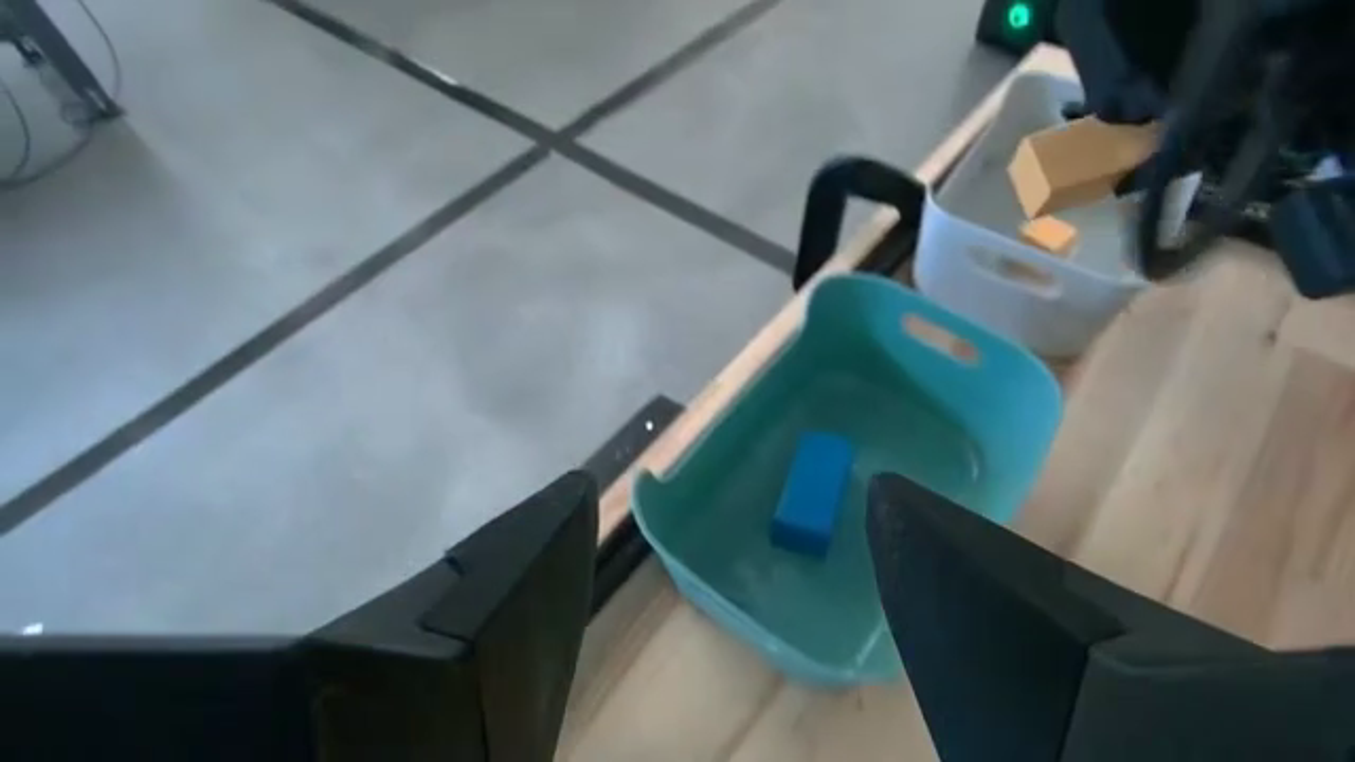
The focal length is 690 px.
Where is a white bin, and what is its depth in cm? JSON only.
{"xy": [1046, 297], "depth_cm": 41.0}
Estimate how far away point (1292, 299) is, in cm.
46.8
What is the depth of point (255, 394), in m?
1.49
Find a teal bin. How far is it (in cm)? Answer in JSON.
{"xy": [896, 377], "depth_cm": 41.6}
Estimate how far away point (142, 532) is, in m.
1.31
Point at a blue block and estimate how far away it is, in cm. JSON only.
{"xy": [820, 464], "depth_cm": 36.6}
